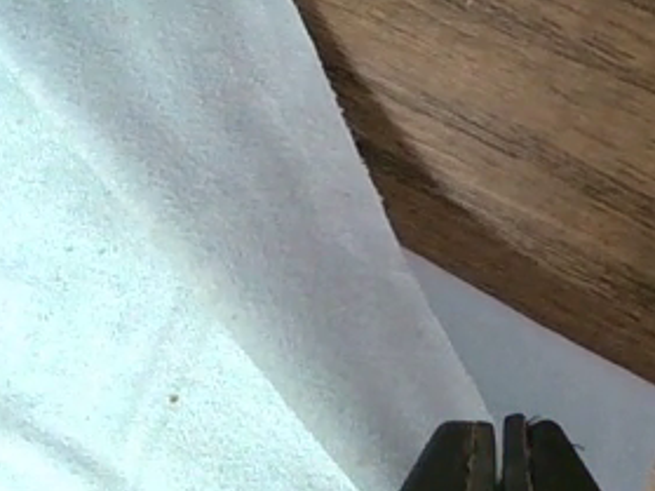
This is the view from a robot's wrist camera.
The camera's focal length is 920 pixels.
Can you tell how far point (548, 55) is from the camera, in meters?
0.115 m or so.
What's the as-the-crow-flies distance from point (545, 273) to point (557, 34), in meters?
About 0.032 m.
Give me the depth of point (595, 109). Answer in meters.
It's 0.114 m away.
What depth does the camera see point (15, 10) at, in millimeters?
Maybe 130 mm.
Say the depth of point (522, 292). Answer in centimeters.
Approximately 12.3 cm.
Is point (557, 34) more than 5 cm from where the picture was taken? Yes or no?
Yes
